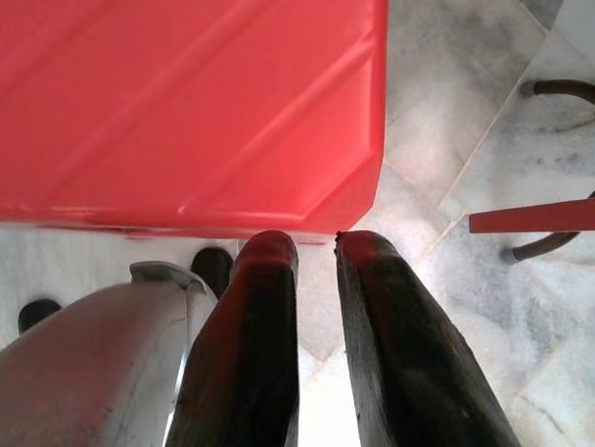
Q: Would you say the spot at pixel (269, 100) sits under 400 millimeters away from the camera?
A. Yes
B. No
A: A.
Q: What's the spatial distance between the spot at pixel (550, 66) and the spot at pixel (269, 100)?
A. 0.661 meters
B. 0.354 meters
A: A.
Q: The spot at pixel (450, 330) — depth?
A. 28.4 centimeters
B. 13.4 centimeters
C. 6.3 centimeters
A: C.
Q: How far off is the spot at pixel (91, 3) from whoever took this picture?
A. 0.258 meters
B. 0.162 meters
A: B.
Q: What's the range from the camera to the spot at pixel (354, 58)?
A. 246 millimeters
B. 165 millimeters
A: B.
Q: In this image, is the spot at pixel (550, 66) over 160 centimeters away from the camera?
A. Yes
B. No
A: B.
